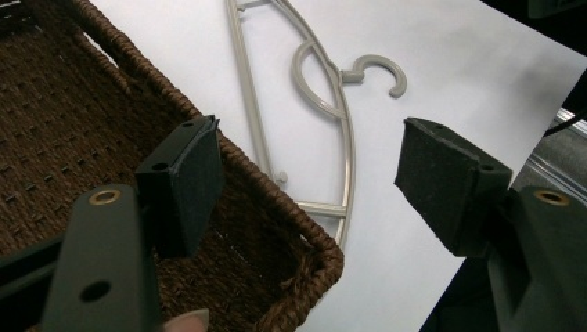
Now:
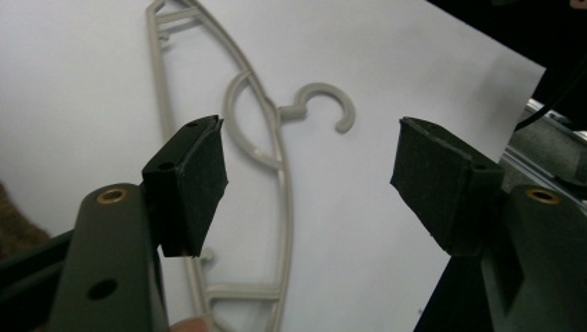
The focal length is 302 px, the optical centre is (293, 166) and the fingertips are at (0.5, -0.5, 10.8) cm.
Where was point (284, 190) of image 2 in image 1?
[347, 136]
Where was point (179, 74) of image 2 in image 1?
[253, 39]
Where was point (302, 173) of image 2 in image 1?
[361, 125]
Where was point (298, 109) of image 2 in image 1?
[357, 75]
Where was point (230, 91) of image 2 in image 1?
[297, 56]
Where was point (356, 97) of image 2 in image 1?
[407, 70]
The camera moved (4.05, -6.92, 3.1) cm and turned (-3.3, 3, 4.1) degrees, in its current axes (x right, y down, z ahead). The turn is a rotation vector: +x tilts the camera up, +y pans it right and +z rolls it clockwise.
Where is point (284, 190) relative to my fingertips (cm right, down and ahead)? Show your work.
In image 1: (347, 136)
Lens distortion: small
Without the rotation = (347, 136) rotated by (3.3, -3, -4.1) degrees = (328, 115)
Shift in y = 115 - 190 = -75 px
Pixels from centre = 115 - 166 = -51 px
Depth = (focal length × move down - pixels from centre × move ahead) / shift = (302 × (-6.92) - (-51) × 3.1) / (-75) = (-2089.84 - (-158.1)) / (-75) = -1931.74 / (-75) = 25.8 cm
Right of the camera = (x - centre x) × depth / focal length = (284 - 293) × 25.8 / 302 = -0.8 cm
Down from the camera = (y - centre y) × depth / focal length = (190 - 166) × 25.8 / 302 = 2.1 cm
From the fingertips = (right, down, depth) - fingertips = (-0.8, 2.1, 25.8) - (0.5, -0.5, 10.8) = (-1.3, 2.6, 15.0) cm
If I closed now, would that point be between the fingertips? no
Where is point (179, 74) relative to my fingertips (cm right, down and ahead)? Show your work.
In image 1: (253, 39)
Lens distortion: small
Without the rotation = (253, 39) rotated by (3.3, -3, -4.1) degrees = (226, 21)
Shift in y = 21 - 74 = -53 px
Pixels from centre = 21 - 166 = -145 px
Depth = (focal length × move down - pixels from centre × move ahead) / shift = (302 × (-6.92) - (-145) × 3.1) / (-53) = (-2089.84 - (-449.5)) / (-53) = -1640.34 / (-53) = 30.9 cm
Right of the camera ≈ -11.8 cm
Down from the camera ≈ -9.5 cm
From the fingertips = (right, down, depth) - fingertips = (-11.8, -9.5, 30.9) - (0.5, -0.5, 10.8) = (-12.3, -9.0, 20.1) cm
If I closed now, would that point be between the fingertips? no
